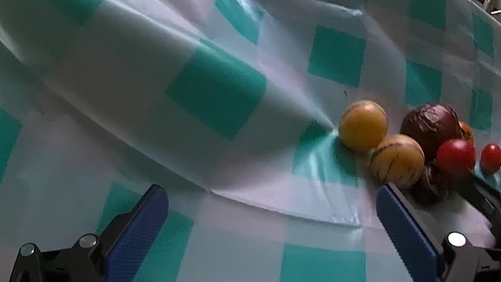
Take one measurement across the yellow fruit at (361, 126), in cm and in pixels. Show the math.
Physical size ≈ 4.5 cm
Edges: (344, 144), (381, 107)
Apparent size = √((381 − 344)² + (144 − 107)²) = 52 px
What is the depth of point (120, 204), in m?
0.111
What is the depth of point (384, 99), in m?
0.252
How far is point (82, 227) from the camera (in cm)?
9.1
